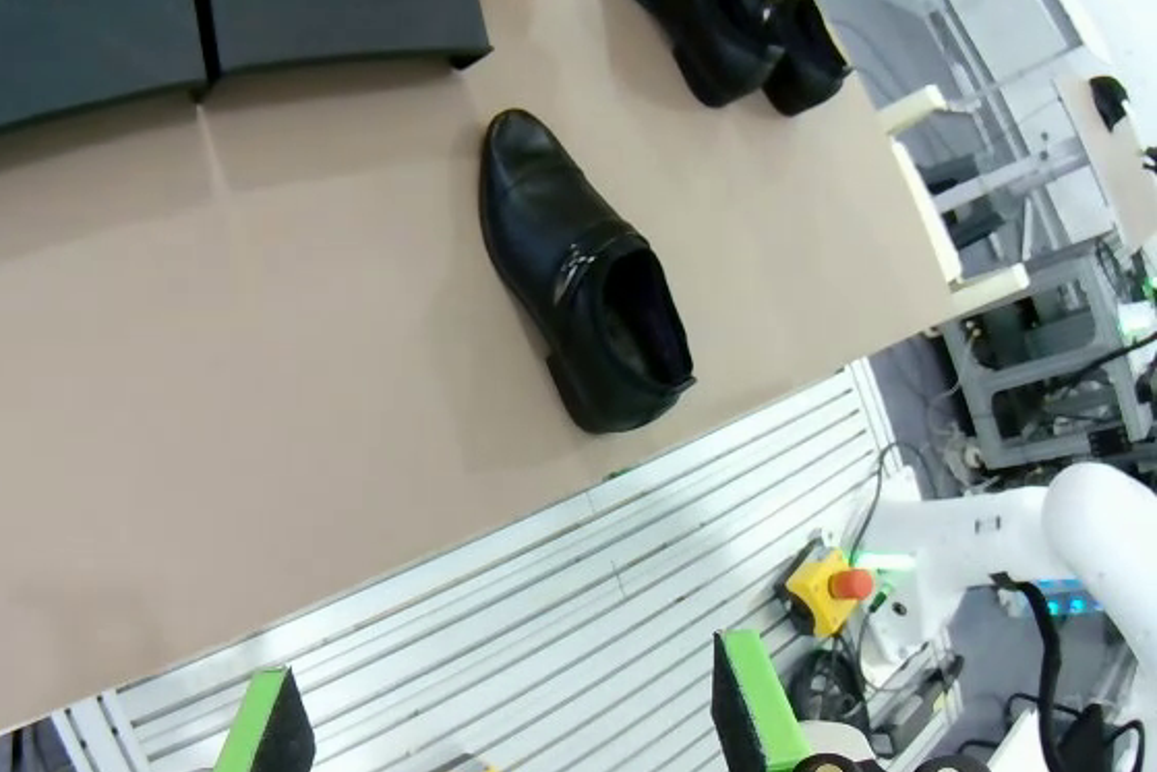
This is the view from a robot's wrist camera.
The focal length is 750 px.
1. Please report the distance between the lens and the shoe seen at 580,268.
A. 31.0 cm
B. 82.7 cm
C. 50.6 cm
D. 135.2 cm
C
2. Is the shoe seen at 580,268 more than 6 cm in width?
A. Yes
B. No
A
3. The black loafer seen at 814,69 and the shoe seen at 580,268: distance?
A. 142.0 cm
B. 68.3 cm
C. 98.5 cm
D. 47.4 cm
D
